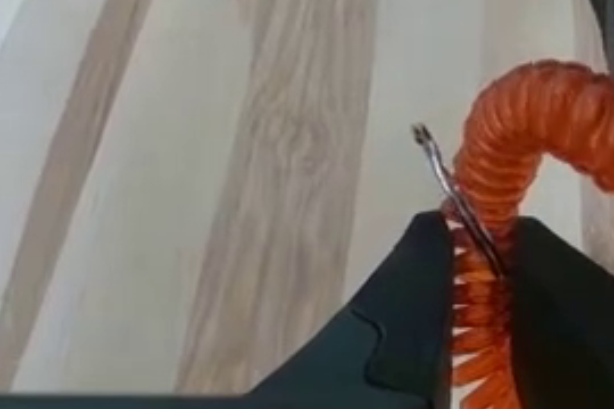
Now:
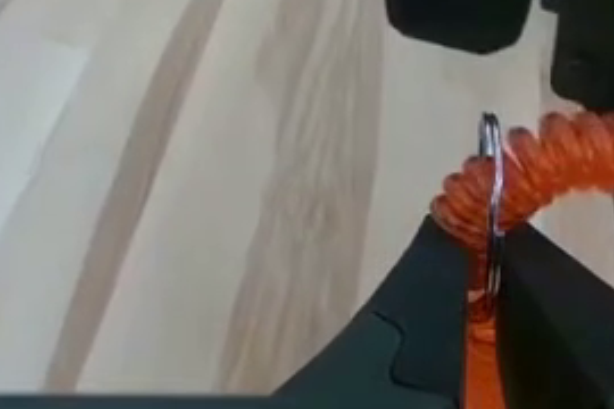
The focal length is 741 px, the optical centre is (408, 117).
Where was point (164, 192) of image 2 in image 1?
[122, 126]
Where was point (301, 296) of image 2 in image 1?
[285, 232]
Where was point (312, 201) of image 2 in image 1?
[297, 122]
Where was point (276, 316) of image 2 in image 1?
[256, 257]
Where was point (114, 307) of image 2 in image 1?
[66, 260]
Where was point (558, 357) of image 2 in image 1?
on the gripper
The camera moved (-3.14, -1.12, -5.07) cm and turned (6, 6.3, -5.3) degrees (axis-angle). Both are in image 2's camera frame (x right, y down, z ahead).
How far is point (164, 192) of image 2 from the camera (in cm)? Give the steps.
Match in image 1: (122, 126)
Lens distortion: small
With the camera's turn undone = (122, 126) rotated by (-6, -6.3, 5.3) degrees = (19, 174)
Parallax in x = 19 - 164 = -145 px
Pixels from centre = 19 - 408 = -389 px
Depth = (focal length × move right - pixels from centre × move ahead) / parallax = (741 × (-3.14) - (-389) × (-5.07)) / (-145) = (-2326.74 - 1972.23) / (-145) = -4298.97 / (-145) = 29.6 cm
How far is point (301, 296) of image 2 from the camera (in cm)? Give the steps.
Match in image 1: (285, 232)
Lens distortion: small
With the camera's turn undone = (285, 232) rotated by (-6, -6.3, 5.3) degrees = (181, 301)
Parallax in x = 181 - 301 = -120 px
Pixels from centre = 181 - 408 = -227 px
Depth = (focal length × move right - pixels from centre × move ahead) / parallax = (741 × (-3.14) - (-227) × (-5.07)) / (-120) = (-2326.74 - 1150.89) / (-120) = -3477.63 / (-120) = 29.0 cm
